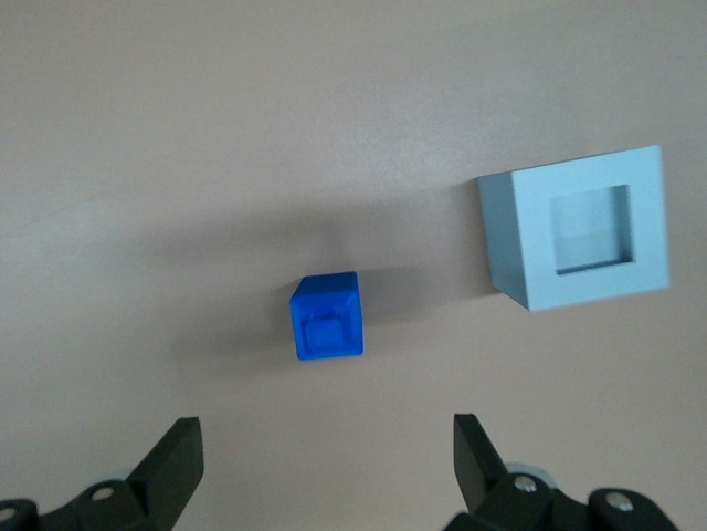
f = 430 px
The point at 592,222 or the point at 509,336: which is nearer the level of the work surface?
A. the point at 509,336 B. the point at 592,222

A. the point at 509,336

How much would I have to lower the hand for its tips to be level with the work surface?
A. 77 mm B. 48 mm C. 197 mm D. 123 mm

C. 197 mm

